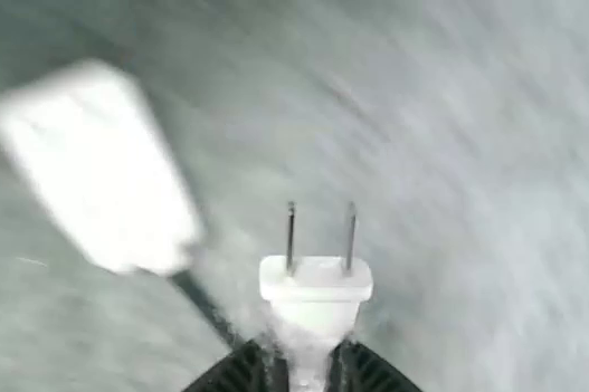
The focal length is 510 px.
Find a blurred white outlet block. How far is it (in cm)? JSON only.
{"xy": [93, 168], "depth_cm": 14.5}
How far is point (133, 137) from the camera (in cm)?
14.7
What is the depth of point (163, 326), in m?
0.173
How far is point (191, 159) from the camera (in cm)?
16.0
